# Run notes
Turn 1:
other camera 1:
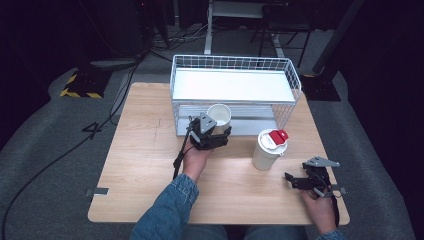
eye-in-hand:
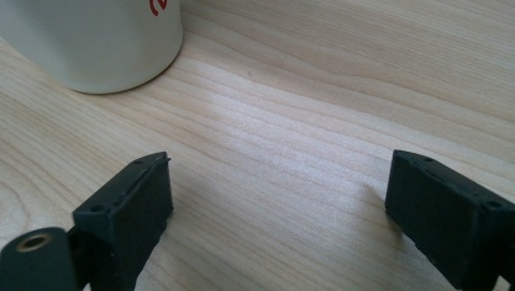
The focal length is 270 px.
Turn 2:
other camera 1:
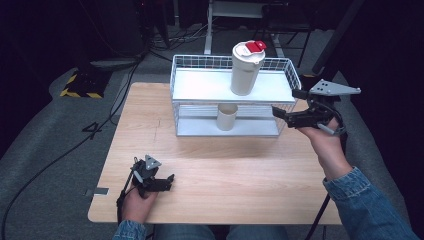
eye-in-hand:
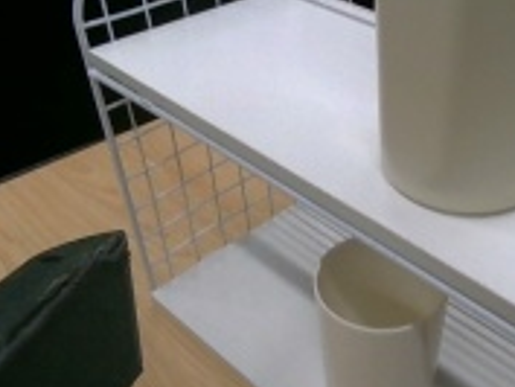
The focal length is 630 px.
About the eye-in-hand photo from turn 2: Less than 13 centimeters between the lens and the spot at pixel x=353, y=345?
no
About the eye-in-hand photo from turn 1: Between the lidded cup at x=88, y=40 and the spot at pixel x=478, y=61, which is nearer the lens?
lidded cup at x=88, y=40
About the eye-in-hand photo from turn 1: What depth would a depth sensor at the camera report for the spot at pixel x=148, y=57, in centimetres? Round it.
11
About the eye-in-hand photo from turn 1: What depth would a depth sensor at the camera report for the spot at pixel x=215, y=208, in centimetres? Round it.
10
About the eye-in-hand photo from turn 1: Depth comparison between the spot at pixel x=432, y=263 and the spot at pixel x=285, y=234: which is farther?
spot at pixel x=285, y=234
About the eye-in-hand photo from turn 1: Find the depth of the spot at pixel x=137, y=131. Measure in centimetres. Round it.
11
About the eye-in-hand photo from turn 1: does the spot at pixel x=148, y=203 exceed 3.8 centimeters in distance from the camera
yes
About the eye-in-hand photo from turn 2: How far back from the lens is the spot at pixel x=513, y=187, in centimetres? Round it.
22
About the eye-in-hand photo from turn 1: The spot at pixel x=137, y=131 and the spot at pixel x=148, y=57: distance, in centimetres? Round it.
3
